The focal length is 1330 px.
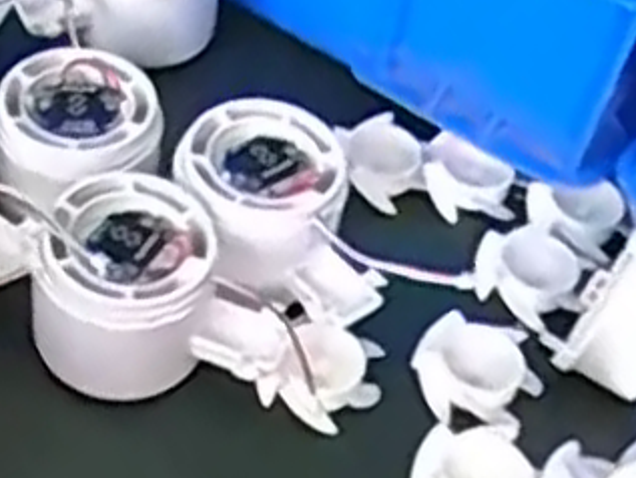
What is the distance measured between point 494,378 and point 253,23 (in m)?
0.205

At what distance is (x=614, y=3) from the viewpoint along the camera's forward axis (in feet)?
1.519

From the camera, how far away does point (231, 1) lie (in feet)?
1.878

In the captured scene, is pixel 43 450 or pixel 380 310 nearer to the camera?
pixel 43 450

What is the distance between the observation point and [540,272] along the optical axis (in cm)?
48.8

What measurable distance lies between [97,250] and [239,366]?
5.9 cm

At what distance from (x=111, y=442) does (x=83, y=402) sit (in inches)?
0.63

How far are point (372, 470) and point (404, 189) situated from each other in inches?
4.84

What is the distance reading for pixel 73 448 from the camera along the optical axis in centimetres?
41.1

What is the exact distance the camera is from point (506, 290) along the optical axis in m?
0.484

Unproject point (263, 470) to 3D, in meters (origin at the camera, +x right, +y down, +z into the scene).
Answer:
(-0.018, 0.074, 0.432)

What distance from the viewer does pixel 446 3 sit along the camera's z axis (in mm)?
513

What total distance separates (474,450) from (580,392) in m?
0.047

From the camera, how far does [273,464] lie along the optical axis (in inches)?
17.06

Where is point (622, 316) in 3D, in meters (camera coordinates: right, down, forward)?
(0.097, 0.024, 0.441)

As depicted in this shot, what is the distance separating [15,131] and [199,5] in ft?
0.405

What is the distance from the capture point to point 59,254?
1.329ft

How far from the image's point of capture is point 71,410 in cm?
42.1

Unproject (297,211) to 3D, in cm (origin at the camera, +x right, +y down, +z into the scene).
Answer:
(-0.7, -0.9, 43.3)
